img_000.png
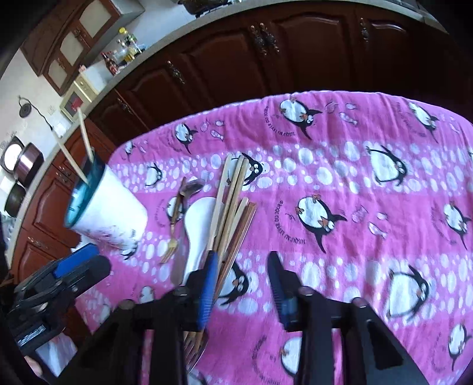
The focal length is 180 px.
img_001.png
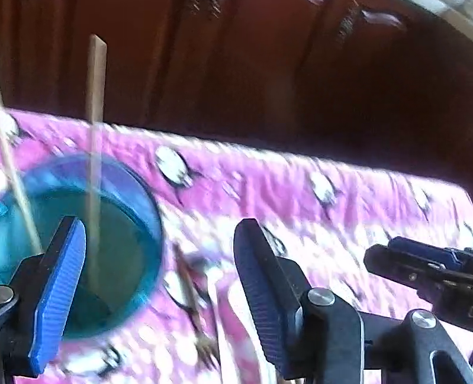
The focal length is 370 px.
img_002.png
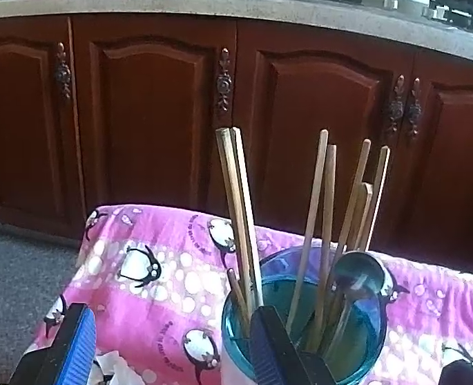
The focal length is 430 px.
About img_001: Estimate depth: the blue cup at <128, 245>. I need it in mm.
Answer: The depth is 244 mm.
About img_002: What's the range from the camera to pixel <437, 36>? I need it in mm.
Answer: 818 mm from the camera.
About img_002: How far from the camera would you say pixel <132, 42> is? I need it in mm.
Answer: I'd say 928 mm.
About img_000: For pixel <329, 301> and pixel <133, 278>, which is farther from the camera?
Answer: I'd go with pixel <133, 278>.
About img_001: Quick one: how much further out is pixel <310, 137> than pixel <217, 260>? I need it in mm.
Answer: About 863 mm.
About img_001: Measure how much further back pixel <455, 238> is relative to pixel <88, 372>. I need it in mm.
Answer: About 263 mm further away.
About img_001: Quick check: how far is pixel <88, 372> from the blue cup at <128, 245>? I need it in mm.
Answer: Straight line: 126 mm.
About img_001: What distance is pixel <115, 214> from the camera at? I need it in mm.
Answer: Depth: 246 mm.
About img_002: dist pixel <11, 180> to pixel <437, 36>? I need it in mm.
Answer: ~1218 mm
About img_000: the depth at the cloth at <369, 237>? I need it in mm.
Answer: Roughly 141 mm.
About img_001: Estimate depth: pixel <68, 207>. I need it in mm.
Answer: Depth: 245 mm.
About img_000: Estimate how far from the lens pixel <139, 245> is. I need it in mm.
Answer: Looks like 255 mm.
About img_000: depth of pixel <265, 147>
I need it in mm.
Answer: About 237 mm from the camera.
